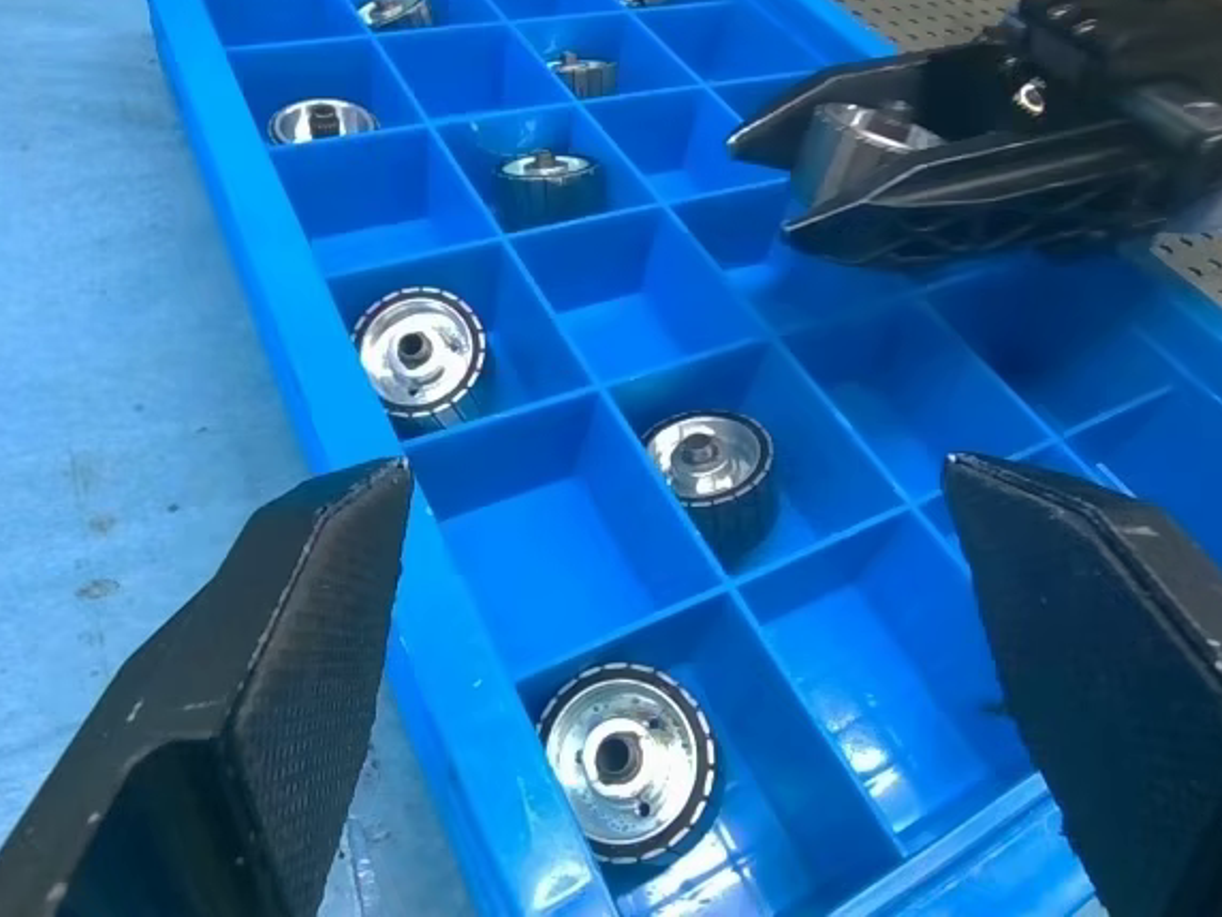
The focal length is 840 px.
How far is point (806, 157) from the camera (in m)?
0.211
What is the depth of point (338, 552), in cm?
7.9
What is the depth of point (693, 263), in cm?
24.2
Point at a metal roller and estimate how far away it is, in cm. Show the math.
Position in the image: (624, 736)
Endpoints: (592, 667), (681, 851)
Apparent size = √((681 - 592)² + (851 - 667)²) = 204 px
Actual size ≈ 3.7 cm
Distance = focal length × actual size / apparent size = 840 × 3.7 / 204 = 15.2 cm
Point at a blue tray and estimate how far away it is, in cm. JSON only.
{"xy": [876, 638], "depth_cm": 20.0}
